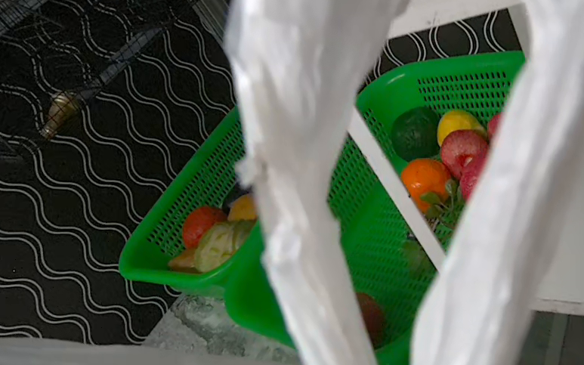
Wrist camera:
Q: Figure out the depth difference between the surface at [39, 91] and the closer surface at [406, 212]
A: 19.1 inches
Q: Judging from the image, how far is the surface at [406, 212] from the surface at [16, 7]?
A: 24.1 inches
Q: For this image, is the camera closer to the surface at [36, 154] or not, when compared with the surface at [167, 183]?
A: yes
Q: Find the depth of the surface at [112, 0].
A: 30.8 inches
Q: Of the surface at [153, 208] and the surface at [16, 7], which is a longer way from the camera?
A: the surface at [153, 208]
Q: Kindly provide the distance between the surface at [39, 91] and the surface at [112, 0].
A: 6.1 inches
